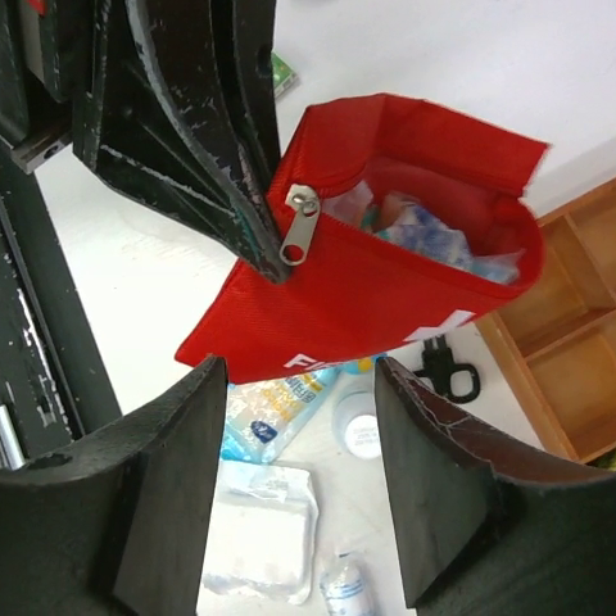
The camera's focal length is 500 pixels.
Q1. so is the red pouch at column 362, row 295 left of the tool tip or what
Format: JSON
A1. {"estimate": false}

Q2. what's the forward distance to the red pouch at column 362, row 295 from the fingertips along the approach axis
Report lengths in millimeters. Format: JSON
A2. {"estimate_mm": 41}

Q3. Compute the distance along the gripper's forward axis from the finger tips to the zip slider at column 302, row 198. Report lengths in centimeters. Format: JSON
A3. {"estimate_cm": 4.7}

